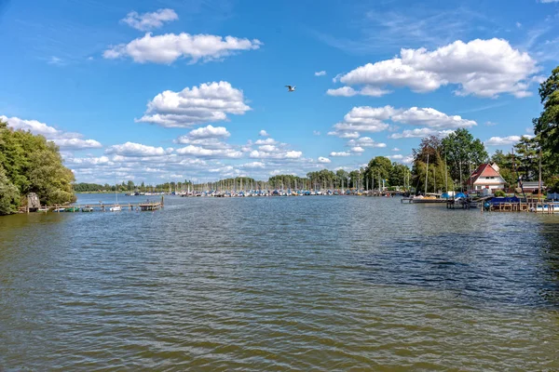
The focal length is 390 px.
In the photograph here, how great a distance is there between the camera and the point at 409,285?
17.1m

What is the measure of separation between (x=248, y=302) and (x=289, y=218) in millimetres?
43073

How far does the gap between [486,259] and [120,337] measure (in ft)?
68.4

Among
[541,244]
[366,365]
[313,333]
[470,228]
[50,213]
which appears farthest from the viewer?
[50,213]

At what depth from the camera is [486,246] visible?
2819 cm

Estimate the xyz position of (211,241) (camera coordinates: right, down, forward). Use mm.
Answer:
(-5653, 4577, 32406)

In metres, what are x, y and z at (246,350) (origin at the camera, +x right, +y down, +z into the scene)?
(-0.90, 4.49, 10.71)

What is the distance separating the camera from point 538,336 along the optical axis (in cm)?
1136

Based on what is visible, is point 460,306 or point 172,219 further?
point 172,219

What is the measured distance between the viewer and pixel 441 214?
199 feet

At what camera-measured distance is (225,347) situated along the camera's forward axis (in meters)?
10.9

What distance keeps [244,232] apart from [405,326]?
89.9ft

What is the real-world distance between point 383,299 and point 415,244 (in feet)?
52.5

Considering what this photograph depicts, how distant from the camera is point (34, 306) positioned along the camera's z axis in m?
14.7

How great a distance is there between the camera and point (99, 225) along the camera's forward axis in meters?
48.4

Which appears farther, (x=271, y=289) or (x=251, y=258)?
(x=251, y=258)

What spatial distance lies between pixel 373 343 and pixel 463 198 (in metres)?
76.4

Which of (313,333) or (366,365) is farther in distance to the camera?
(313,333)

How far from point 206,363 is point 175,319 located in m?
3.49

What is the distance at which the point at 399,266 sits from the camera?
2128 centimetres

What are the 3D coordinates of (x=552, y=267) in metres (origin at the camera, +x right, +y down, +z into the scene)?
(14.34, 4.29, 20.66)

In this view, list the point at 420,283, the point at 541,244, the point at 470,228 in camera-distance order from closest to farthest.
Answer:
the point at 420,283 → the point at 541,244 → the point at 470,228

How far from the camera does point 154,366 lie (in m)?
9.77
